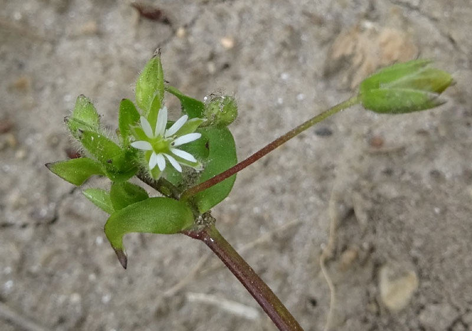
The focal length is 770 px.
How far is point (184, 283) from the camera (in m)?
0.075
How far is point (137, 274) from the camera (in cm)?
7.6
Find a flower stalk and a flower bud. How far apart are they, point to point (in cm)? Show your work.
Flower stalk: at (269, 147), depth ≈ 5.2 cm
Flower bud: at (404, 88), depth ≈ 5.4 cm
Offset across the image ≈ 1.1 cm
Depth offset = 5.4 - 5.2 = 0.2 cm
Total distance = sqrt(offset across the image^2 + depth offset^2) = sqrt(1.1^2 + 0.2^2) = 1.1 cm
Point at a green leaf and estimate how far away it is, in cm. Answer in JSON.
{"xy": [147, 220], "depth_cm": 5.1}
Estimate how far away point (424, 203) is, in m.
0.074
